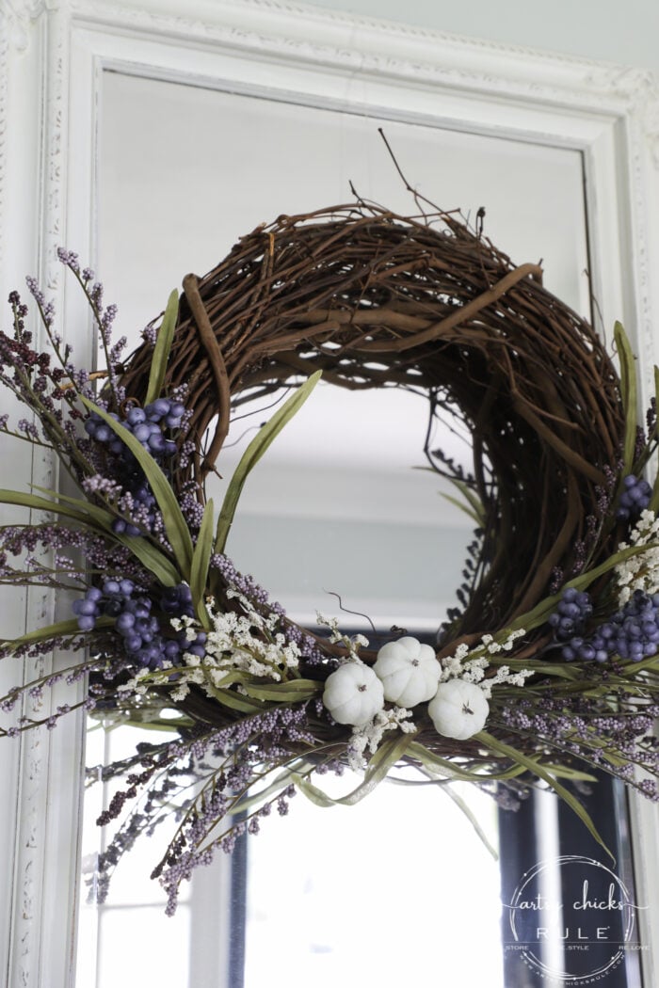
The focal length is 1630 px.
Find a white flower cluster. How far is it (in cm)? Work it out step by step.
Pixel: (226, 652)
Opposite edges: (123, 688), (283, 636)
Apparent size = sqrt((283 - 123)^2 + (688 - 636)^2) = 168 px
Physical size ≈ 12.2 cm
Distance = focal length * physical size / apparent size = 1630 * 12.2 / 168 = 118.4 cm
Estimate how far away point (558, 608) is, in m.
1.288
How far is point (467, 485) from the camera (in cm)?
142.4
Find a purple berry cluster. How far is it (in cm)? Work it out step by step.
Pixel: (125, 460)
Opposite edges: (125, 534), (151, 402)
Apparent size = sqrt((151 - 125)^2 + (534 - 402)^2) = 135 px
Physical size ≈ 9.9 cm
Distance = focal length * physical size / apparent size = 1630 * 9.9 / 135 = 119.5 cm
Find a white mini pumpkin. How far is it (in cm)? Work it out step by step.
Pixel: (407, 671)
Opposite edges: (393, 641), (422, 703)
Apparent size = sqrt((422 - 393)^2 + (703 - 641)^2) = 68 px
Physical size ≈ 5.0 cm
Distance = focal length * physical size / apparent size = 1630 * 5.0 / 68 = 119.9 cm
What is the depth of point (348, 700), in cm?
118.6
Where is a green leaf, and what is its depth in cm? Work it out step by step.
Pixel: (258, 454)
Opposite edges: (215, 550), (317, 371)
Apparent size = sqrt((317 - 215)^2 + (550 - 371)^2) = 206 px
Physical size ≈ 15.5 cm
Distance = focal length * physical size / apparent size = 1630 * 15.5 / 206 = 122.6 cm
